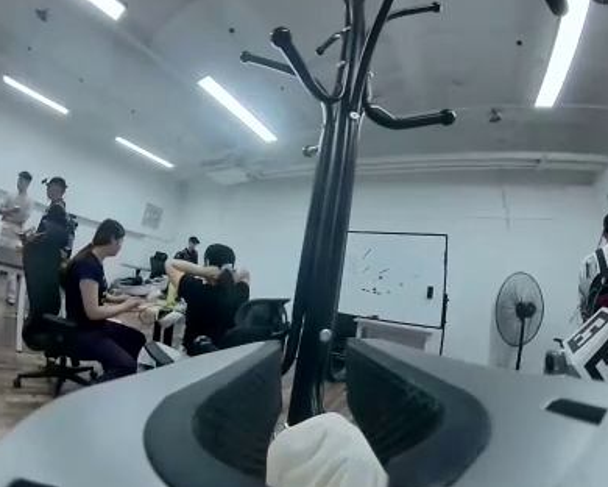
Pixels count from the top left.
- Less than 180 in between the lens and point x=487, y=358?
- yes
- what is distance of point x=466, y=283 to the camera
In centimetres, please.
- roughly 250.4 cm
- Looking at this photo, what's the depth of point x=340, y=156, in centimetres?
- roughly 25.0 cm
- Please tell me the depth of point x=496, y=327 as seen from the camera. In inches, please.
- roughly 87.4 in
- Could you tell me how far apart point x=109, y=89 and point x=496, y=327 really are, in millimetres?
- roughly 6424 mm
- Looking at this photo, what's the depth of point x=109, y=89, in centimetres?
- roughly 271.8 cm
